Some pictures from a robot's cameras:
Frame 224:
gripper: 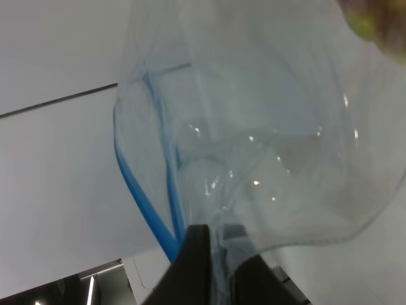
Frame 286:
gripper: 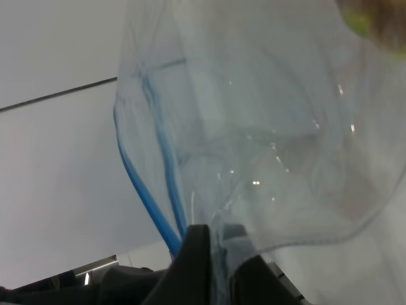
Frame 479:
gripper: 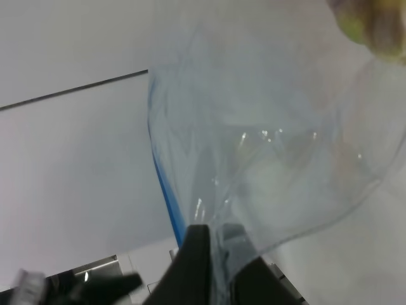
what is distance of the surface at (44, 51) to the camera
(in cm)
49.2 cm
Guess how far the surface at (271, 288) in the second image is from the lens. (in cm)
8.2 cm
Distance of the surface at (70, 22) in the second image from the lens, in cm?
48.0 cm
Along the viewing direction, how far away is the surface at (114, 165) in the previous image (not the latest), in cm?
57.6 cm
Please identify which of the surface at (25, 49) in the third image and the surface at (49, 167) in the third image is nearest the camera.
The surface at (25, 49) in the third image
